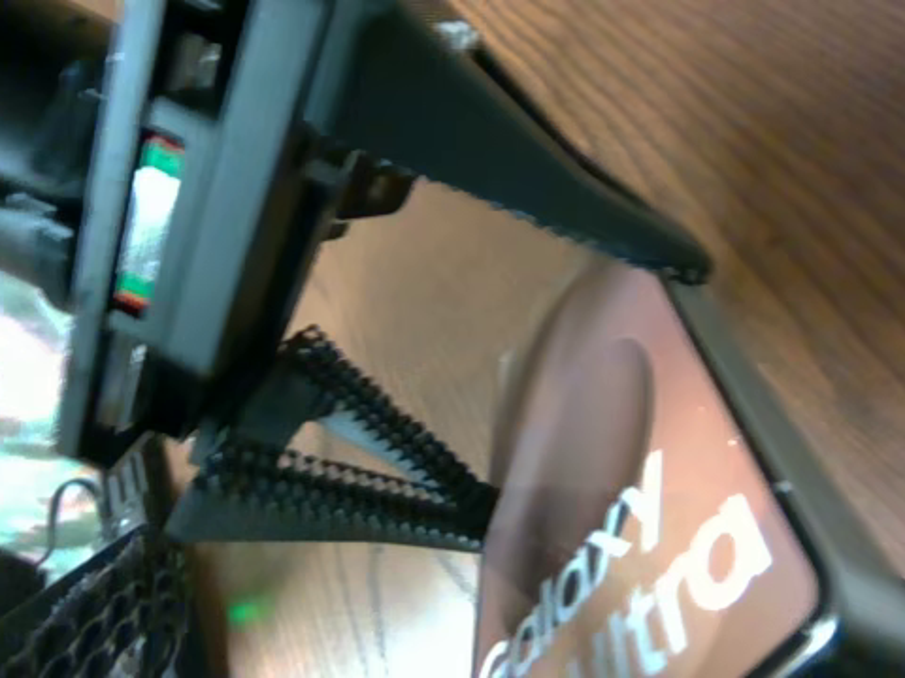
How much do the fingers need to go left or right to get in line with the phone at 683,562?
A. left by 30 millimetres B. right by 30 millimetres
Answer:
B.
